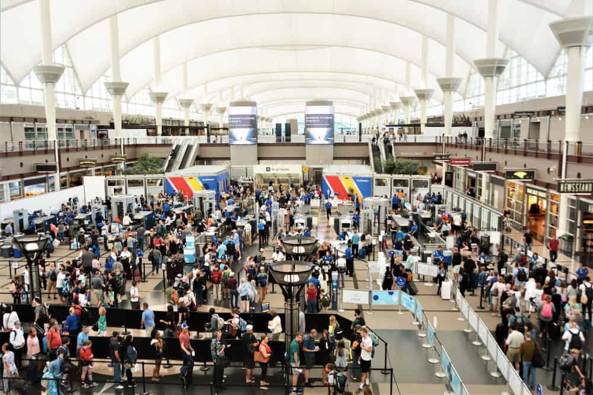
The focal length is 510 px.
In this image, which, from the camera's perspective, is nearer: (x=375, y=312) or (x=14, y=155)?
(x=375, y=312)

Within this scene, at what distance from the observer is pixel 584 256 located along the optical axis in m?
19.0

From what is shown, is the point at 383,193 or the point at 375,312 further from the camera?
the point at 383,193

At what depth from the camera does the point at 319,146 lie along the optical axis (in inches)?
1750

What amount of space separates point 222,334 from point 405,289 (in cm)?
682

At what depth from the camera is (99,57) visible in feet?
172

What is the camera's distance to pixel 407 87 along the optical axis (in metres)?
60.9

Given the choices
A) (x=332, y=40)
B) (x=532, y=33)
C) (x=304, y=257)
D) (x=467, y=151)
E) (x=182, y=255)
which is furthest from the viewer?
(x=332, y=40)

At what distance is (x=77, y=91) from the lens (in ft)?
176

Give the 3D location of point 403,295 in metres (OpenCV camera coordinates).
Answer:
(2.74, 2.50, 13.10)

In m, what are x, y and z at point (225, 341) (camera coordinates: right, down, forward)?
(-1.41, 2.85, 10.10)

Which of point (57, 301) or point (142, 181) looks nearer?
point (57, 301)

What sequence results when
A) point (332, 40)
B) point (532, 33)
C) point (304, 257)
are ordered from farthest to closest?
point (332, 40) → point (532, 33) → point (304, 257)

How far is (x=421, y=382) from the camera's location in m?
9.85

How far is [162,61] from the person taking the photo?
5594 centimetres

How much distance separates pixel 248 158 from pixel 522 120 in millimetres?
22577

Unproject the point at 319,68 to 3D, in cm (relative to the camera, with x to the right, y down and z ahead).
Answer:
(310, -1707, 6762)

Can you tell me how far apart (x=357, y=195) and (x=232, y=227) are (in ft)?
32.3

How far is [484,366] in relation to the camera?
10422mm

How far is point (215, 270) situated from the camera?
48.2ft

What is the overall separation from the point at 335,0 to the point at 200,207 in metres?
22.2

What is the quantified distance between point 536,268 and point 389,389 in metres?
6.61

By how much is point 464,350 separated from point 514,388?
273cm
